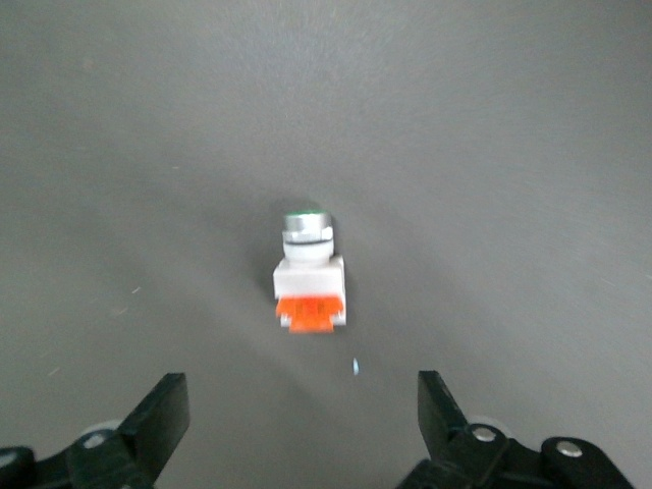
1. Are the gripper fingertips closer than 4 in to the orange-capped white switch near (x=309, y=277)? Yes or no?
Yes
